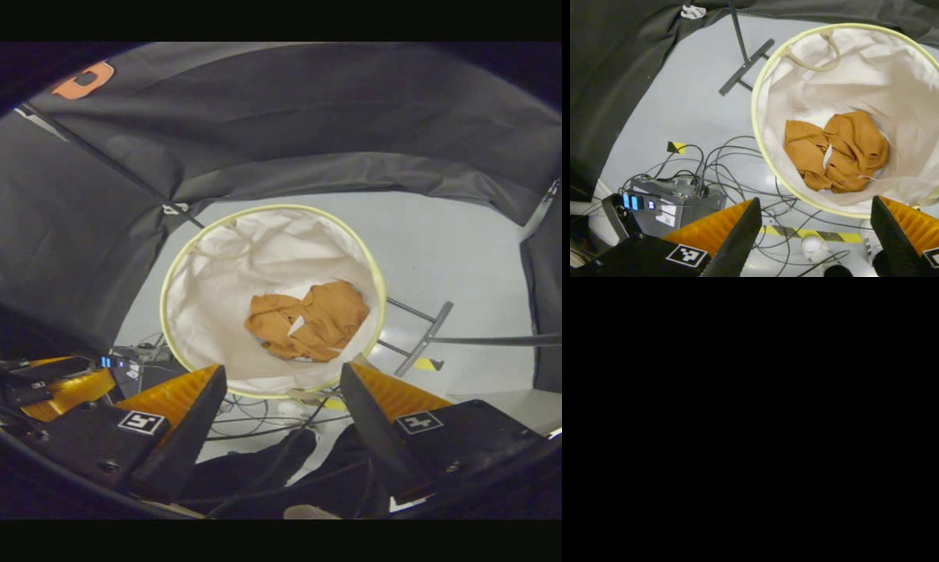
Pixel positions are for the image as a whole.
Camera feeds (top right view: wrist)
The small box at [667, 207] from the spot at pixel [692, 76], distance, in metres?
0.528
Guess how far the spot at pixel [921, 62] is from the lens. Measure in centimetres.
25.2
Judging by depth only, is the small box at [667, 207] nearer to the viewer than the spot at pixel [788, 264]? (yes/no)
yes
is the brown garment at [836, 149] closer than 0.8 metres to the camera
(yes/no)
yes
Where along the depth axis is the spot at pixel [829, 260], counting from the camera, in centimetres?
56.4
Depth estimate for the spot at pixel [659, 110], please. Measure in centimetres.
75.5
